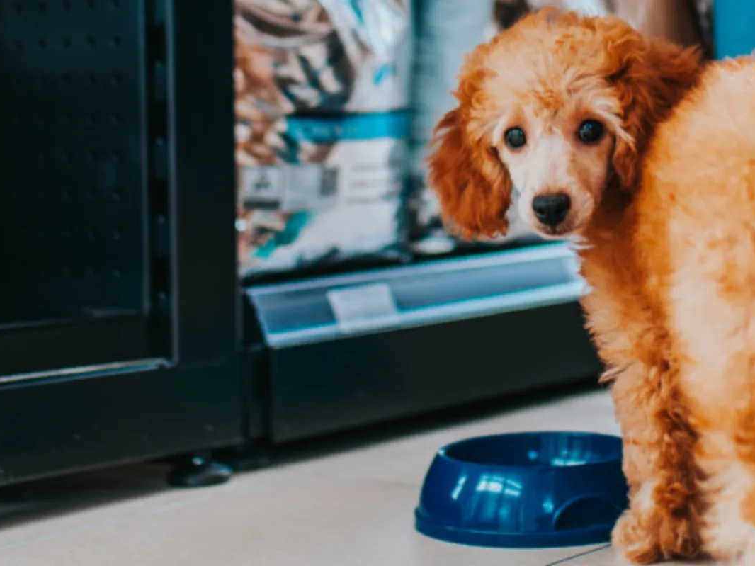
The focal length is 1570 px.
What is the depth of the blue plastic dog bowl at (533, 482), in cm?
148.8
